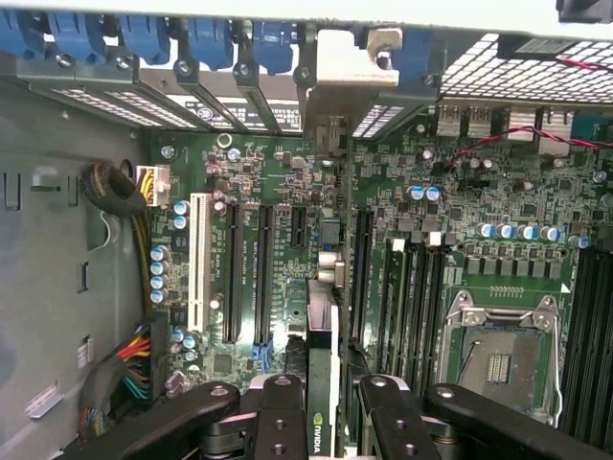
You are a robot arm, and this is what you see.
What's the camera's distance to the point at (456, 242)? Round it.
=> 24 cm
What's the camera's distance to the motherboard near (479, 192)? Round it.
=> 23 cm
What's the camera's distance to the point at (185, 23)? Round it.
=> 12 cm
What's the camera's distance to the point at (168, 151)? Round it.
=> 23 cm
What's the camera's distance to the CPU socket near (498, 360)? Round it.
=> 24 cm
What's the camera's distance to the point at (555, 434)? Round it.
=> 8 cm
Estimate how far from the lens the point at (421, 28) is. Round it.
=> 9 cm
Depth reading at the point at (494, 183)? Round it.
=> 23 cm
